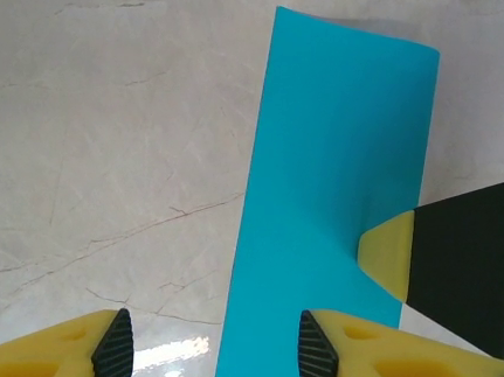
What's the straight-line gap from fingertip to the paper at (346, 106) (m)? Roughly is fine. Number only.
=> 0.15
